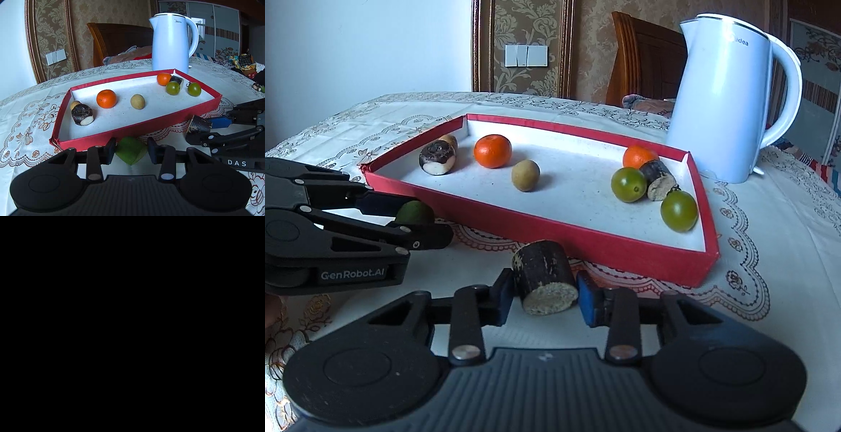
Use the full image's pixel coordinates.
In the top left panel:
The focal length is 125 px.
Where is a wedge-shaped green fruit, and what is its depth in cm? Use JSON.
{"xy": [131, 152], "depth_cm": 13.2}
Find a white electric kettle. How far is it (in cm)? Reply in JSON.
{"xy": [172, 43], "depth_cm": 36.4}
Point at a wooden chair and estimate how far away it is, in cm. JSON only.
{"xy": [119, 43], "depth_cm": 129.4}
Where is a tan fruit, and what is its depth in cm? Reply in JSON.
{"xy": [138, 101], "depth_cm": 23.5}
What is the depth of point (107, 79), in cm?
31.5
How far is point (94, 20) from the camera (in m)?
1.017
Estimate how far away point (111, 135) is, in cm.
16.0
